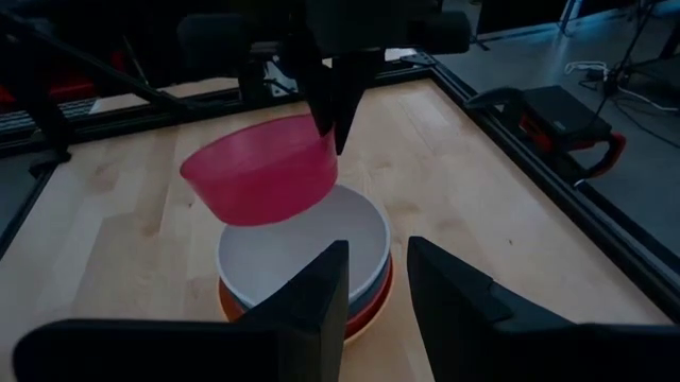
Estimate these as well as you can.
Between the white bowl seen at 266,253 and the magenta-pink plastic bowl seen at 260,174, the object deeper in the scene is the white bowl.
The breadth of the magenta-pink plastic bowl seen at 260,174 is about 9.9cm.
